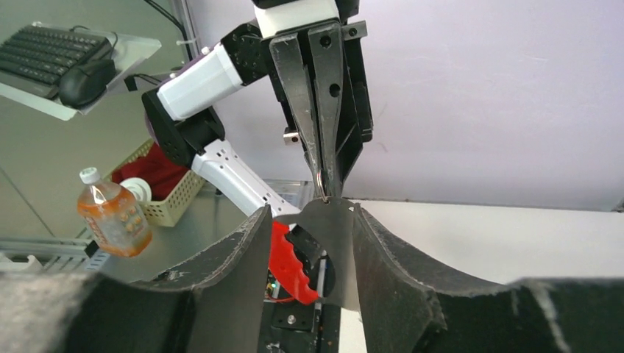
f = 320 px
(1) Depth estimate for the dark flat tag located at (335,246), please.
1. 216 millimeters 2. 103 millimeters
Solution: 1. 216 millimeters
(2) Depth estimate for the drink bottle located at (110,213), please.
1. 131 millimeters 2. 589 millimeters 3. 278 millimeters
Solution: 2. 589 millimeters
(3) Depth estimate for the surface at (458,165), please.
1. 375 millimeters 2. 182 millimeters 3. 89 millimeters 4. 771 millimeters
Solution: 4. 771 millimeters
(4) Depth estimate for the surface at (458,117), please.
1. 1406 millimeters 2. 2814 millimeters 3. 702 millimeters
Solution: 3. 702 millimeters
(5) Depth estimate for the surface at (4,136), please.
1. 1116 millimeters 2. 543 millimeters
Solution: 1. 1116 millimeters
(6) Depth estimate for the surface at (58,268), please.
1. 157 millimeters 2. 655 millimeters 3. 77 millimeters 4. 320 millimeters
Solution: 2. 655 millimeters
